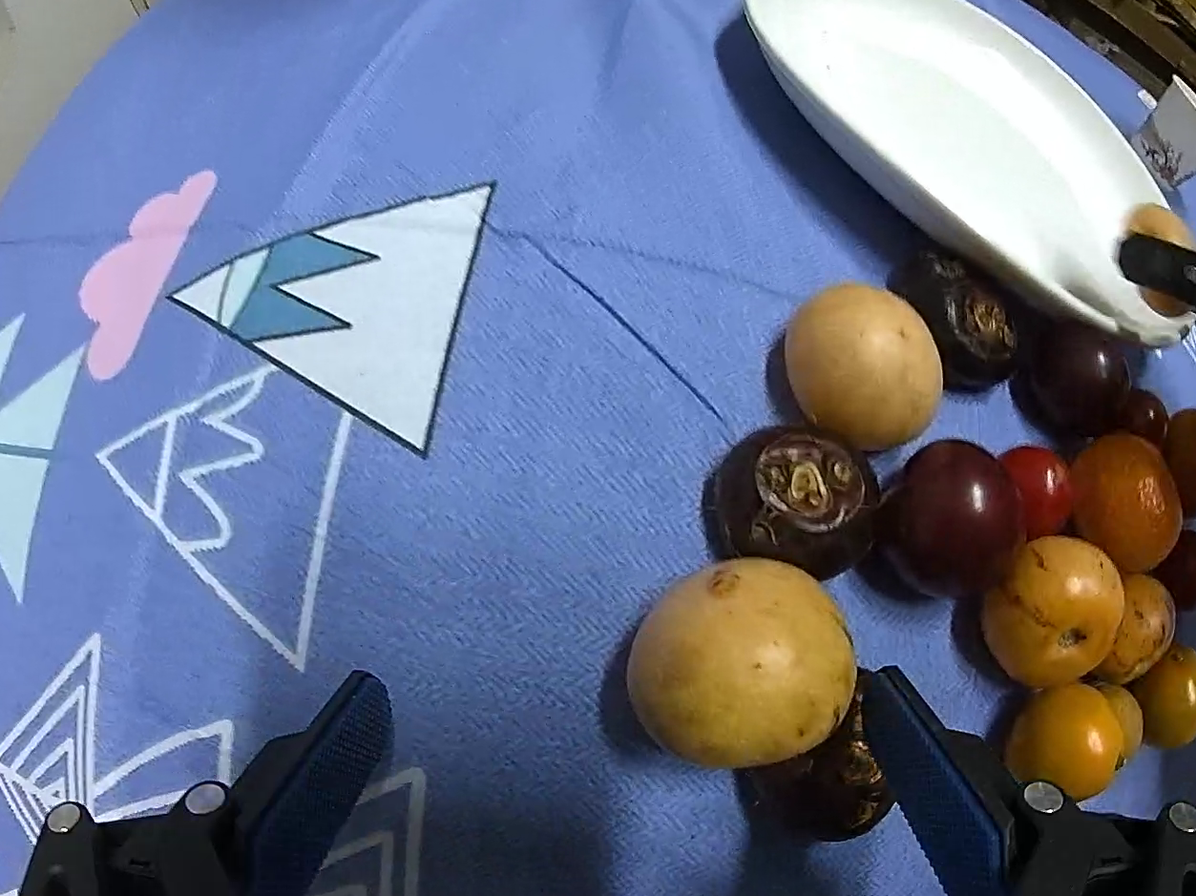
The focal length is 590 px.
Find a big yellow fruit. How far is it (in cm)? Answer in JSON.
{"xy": [740, 666], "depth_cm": 9.8}
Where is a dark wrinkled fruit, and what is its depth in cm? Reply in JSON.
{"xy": [793, 493], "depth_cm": 13.0}
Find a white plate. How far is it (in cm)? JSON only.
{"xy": [936, 102], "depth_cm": 20.6}
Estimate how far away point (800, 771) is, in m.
0.12
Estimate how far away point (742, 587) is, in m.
0.11
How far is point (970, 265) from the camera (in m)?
0.16
